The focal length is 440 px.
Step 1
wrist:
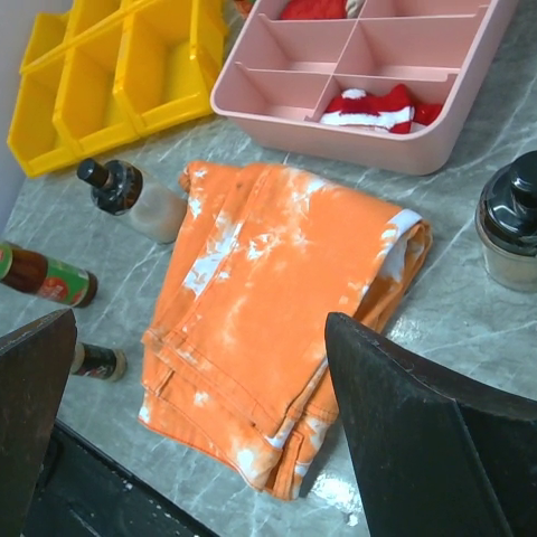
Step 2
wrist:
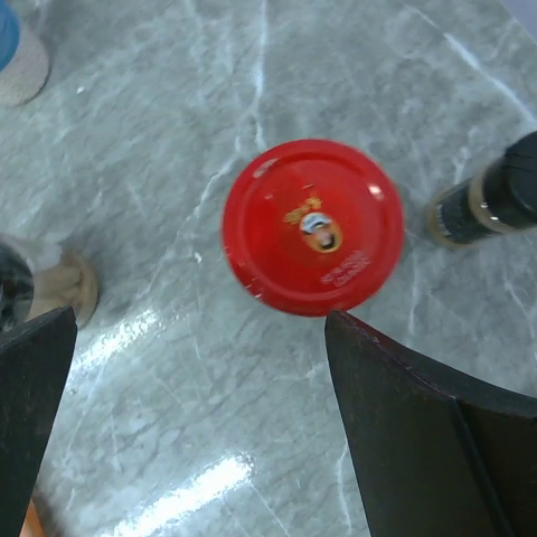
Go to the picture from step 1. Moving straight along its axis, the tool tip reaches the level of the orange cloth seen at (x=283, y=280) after 172 mm.
